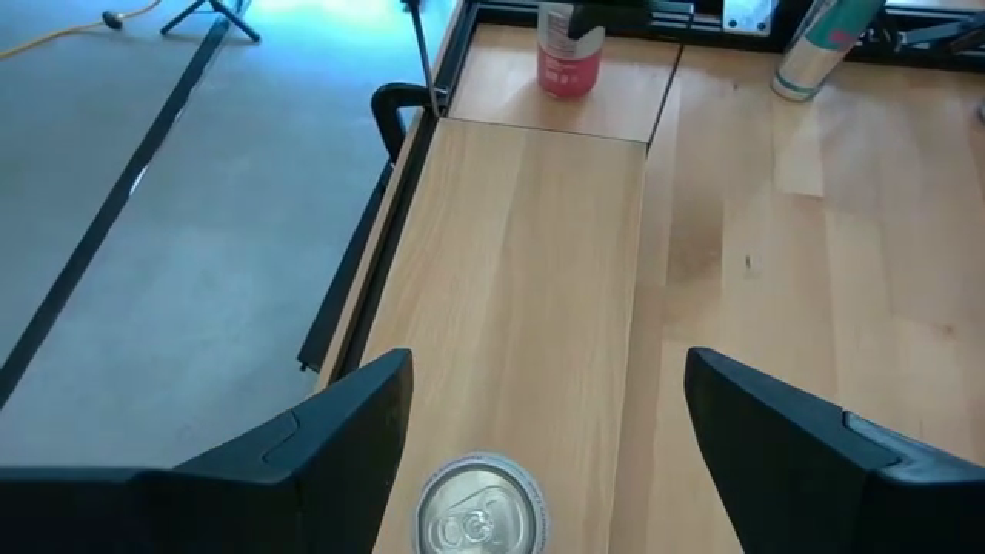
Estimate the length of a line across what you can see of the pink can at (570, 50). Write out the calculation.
True size: about 6.1 cm
Opposite edges: (539, 50), (601, 50)
Apparent size = 601 - 539 = 62 px
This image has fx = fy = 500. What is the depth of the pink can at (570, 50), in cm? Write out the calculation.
Depth = focal length * true size / apparent size = 500 * 6.1 / 62 = 49.2 cm
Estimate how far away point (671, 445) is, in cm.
38.2
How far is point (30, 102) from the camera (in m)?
1.774
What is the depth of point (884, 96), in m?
0.519
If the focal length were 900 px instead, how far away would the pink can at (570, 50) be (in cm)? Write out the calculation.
Depth = focal length * true size / apparent size = 900 * 6.1 / 62 = 88.5 cm
